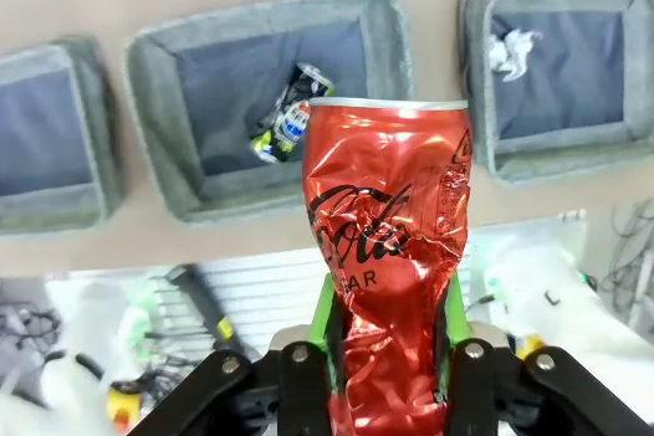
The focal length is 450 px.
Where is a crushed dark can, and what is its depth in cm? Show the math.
Location: (287, 113)
Opposite edges: (263, 161), (320, 70)
Apparent size = √((320 − 263)² + (161 − 70)²) = 107 px
Real size ≈ 11.6 cm
Distance = focal length × real size / apparent size = 450 × 11.6 / 107 = 48.8 cm
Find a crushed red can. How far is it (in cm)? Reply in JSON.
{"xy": [384, 250], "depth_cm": 12.7}
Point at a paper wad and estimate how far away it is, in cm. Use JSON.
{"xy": [505, 51], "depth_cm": 48.2}
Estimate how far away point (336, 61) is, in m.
0.499
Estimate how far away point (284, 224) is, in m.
0.577
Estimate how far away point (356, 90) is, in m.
0.514
